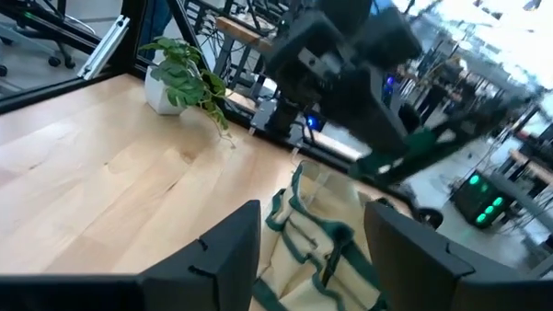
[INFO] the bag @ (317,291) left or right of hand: right
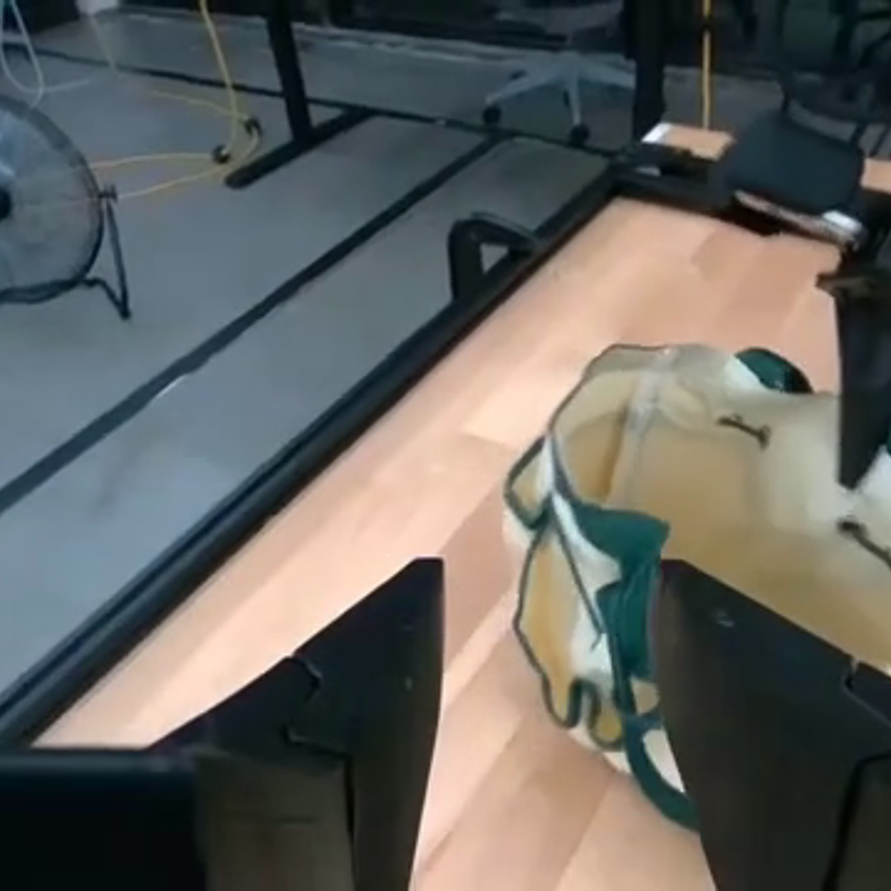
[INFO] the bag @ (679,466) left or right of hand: right
